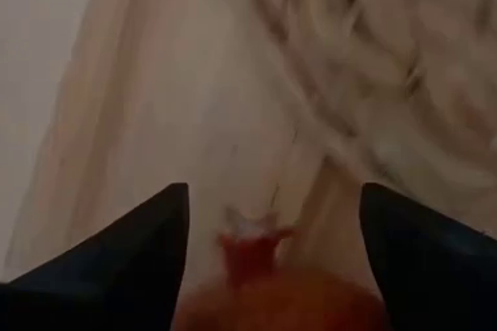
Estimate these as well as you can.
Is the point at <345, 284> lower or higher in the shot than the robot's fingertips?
lower
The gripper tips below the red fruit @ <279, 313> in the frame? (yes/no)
no
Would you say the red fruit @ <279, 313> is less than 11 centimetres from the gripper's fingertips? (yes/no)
yes
